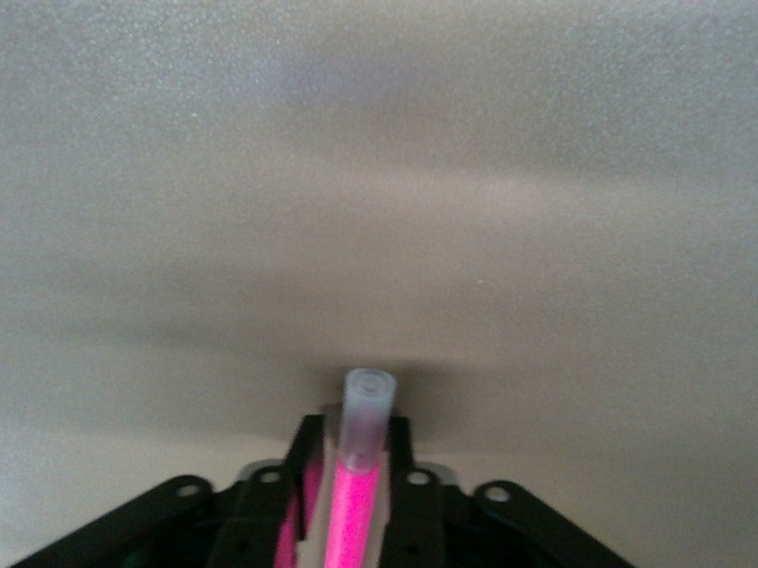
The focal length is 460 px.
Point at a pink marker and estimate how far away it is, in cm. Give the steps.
Pixel: (370, 387)
Edge pixels: (337, 466), (378, 471)
Size in the image = √((378 - 337)² + (471 - 466)²) = 41 px
Physical size ≈ 1.4 cm
Distance = focal length × physical size / size in the image = 460 × 1.4 / 41 = 15.7 cm
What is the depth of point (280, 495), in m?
0.111
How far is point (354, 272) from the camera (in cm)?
13.2
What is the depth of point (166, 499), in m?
0.106
